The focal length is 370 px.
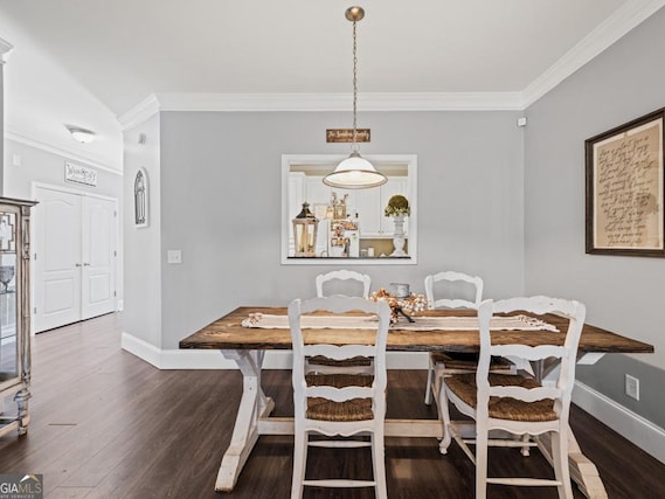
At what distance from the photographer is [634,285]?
218 centimetres

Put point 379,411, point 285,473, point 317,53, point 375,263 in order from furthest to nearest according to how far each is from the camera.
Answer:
point 375,263, point 317,53, point 285,473, point 379,411

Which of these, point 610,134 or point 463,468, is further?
point 610,134

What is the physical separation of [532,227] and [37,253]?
19.6 feet

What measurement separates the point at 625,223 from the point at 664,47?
98 centimetres

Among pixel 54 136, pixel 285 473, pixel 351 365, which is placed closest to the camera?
pixel 285 473

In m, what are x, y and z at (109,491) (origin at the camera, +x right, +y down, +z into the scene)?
(-1.09, 1.18, 1.83)

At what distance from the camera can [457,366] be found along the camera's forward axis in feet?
7.21

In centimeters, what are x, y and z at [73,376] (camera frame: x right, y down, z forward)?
(-233, 114, 337)

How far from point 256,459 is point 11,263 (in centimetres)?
193

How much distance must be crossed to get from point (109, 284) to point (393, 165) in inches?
208

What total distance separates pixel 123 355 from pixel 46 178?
2981 millimetres

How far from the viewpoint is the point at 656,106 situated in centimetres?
201

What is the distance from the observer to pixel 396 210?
363 cm

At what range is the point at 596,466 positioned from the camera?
1955 mm

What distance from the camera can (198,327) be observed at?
3551mm

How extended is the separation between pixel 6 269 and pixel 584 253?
385 centimetres

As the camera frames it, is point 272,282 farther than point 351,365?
Yes

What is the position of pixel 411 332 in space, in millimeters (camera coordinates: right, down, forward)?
(428, 445, 1962)

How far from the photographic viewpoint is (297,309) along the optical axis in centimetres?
154

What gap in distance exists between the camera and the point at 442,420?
209 cm

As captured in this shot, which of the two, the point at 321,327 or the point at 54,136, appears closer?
the point at 321,327

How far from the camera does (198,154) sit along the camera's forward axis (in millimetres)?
3525
